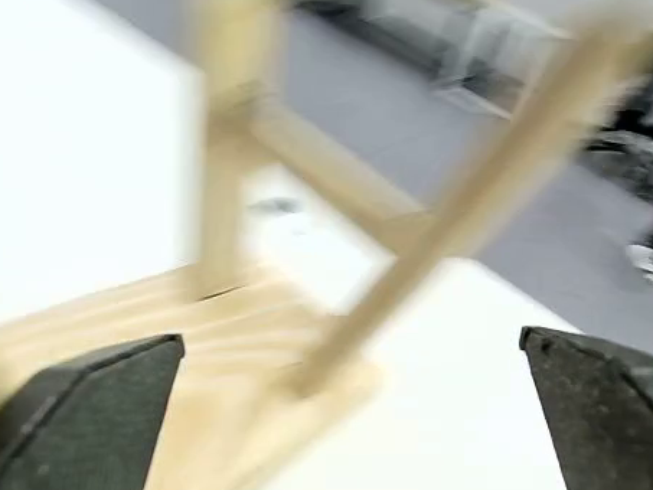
In this image, is the point at column 603, row 355 over 0.05m away from the camera? (yes/no)

yes

What's the range from the camera to the point at column 574, row 438?

0.072m

How far does the point at column 65, row 369 lie from the point of view of this shot?

0.070m

Tell me the distance between the camera and the point at column 137, row 467.

0.081m

depth from camera for the point at column 647, row 438

0.054m

Let me know the depth of the point at column 80, row 376.

0.068m

I'd like the distance from the camera to the point at column 121, row 461.

0.076m

